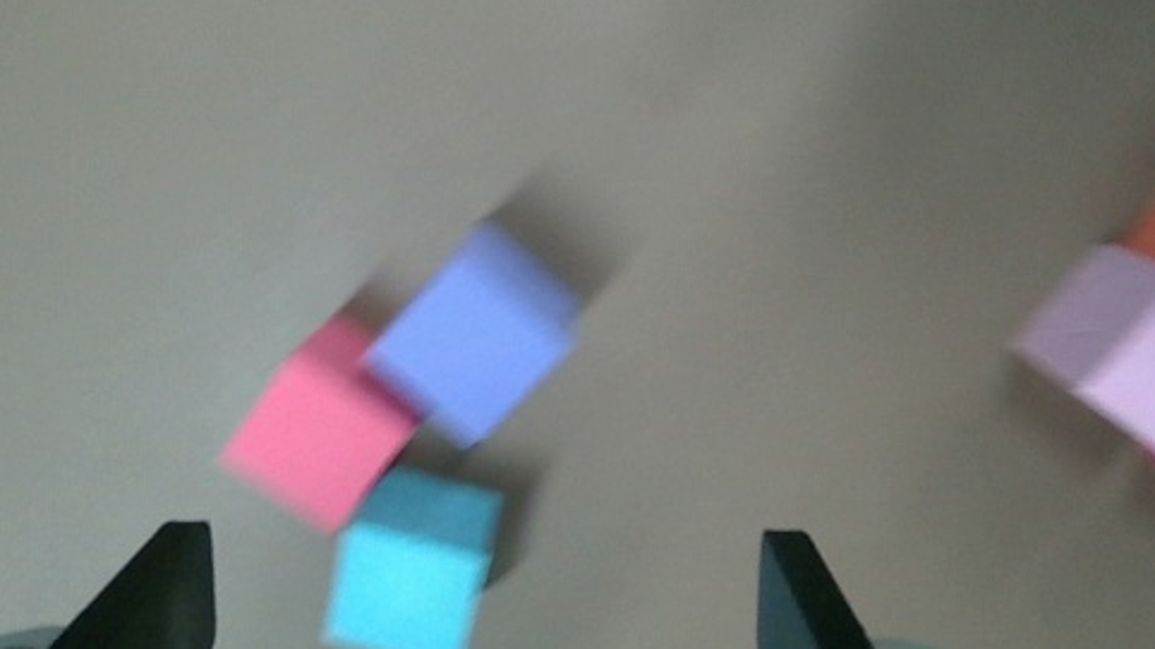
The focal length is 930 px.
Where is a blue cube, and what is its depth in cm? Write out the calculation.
Pixel: (413, 554)
Edges: (339, 549), (483, 586)
Span in pixels = √((483 - 339)² + (586 - 549)²) = 149 px
Real span ≈ 6.5 cm
Distance from the camera = focal length · real span / span in pixels = 930 · 6.5 / 149 = 40.6 cm
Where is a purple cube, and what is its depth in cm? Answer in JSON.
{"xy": [1139, 336], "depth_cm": 36.0}
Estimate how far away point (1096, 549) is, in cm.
44.2
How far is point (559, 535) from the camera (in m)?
0.459
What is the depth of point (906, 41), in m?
0.402
